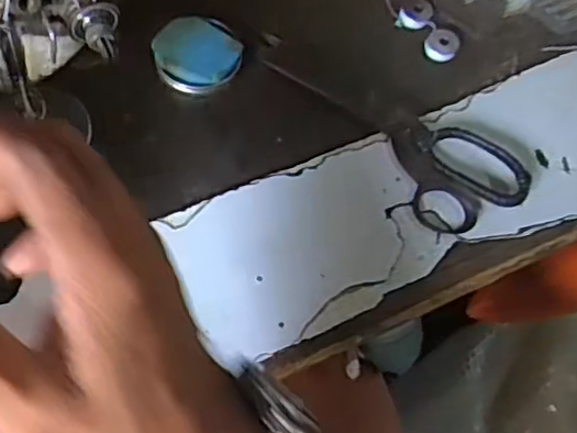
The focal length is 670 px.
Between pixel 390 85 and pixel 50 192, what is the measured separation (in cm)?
28.7

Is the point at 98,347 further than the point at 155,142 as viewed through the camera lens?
No

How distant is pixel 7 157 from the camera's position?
0.676 feet

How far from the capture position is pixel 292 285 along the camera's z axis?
0.38 metres

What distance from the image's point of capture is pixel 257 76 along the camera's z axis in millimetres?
435

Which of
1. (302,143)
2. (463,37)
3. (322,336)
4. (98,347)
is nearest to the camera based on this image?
(98,347)

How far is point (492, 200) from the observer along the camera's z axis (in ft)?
1.34

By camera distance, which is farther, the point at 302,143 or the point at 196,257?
the point at 302,143

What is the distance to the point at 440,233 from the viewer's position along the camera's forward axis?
0.41 meters

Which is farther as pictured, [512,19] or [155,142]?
[512,19]

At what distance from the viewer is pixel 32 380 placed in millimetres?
189

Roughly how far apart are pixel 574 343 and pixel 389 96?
60.5 centimetres

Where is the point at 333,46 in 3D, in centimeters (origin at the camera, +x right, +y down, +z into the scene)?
(2.8, -11.2, 45.1)

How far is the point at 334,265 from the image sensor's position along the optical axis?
38.6 cm

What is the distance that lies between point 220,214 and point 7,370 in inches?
8.32

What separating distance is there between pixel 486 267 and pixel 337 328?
100mm

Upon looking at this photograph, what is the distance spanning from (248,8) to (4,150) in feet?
0.93

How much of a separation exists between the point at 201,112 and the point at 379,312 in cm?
16.2

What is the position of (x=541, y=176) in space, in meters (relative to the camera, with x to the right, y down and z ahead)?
(0.147, -0.024, 0.431)

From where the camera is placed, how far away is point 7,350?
0.19 metres

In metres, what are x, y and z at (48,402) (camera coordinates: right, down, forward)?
(-0.072, 0.056, 0.191)

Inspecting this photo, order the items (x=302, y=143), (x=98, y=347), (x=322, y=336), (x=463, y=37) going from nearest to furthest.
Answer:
1. (x=98, y=347)
2. (x=322, y=336)
3. (x=302, y=143)
4. (x=463, y=37)

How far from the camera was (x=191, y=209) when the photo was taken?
386 millimetres
